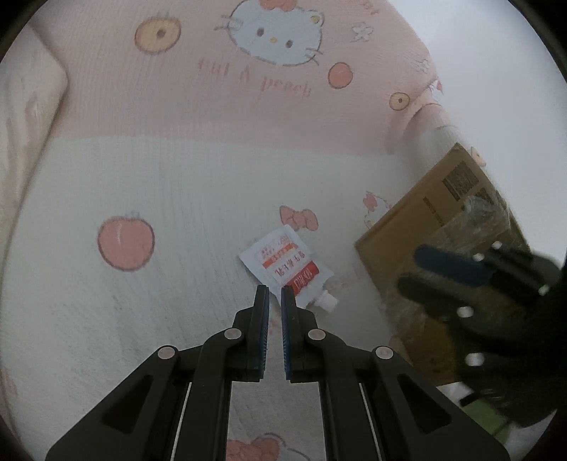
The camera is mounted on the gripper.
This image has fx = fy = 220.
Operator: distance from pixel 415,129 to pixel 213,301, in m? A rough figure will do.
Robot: About 0.54 m.
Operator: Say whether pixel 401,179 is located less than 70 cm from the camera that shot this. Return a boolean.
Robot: True
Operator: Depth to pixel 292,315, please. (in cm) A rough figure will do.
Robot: About 10 cm.
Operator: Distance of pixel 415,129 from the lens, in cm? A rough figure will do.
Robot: About 40 cm.
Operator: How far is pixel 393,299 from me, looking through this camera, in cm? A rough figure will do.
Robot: About 24 cm.
